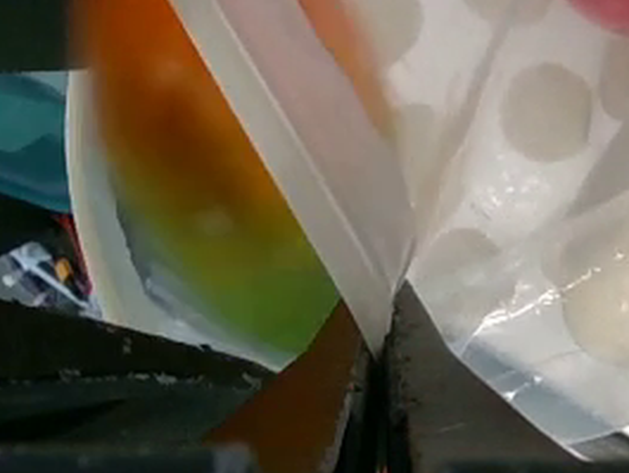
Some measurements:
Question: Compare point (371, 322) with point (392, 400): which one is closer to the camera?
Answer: Point (392, 400).

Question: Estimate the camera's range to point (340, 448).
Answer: 84 mm.

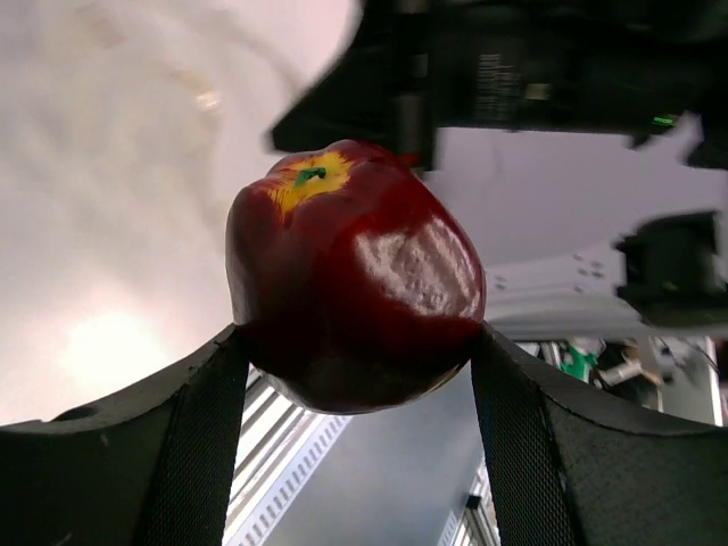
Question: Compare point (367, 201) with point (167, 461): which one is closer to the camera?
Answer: Point (167, 461).

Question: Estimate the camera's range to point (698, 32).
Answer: 160 mm.

